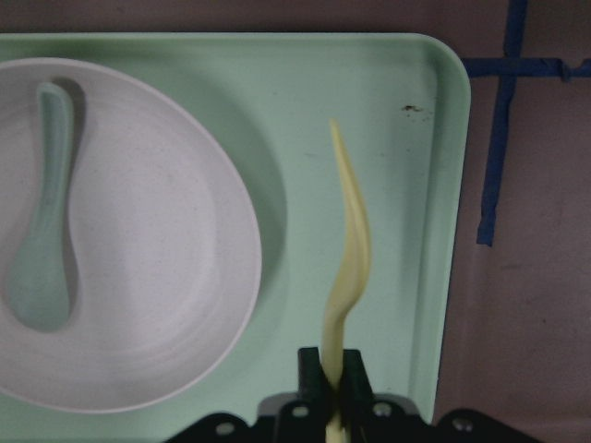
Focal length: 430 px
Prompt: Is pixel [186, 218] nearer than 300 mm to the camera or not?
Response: yes

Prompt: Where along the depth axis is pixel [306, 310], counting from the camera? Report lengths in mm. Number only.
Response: 270

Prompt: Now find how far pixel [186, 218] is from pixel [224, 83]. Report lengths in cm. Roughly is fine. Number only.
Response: 8

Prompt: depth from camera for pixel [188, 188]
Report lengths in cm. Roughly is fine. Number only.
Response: 24

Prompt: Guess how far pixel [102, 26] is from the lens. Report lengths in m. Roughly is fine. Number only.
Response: 0.22

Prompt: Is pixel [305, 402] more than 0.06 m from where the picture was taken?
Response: yes

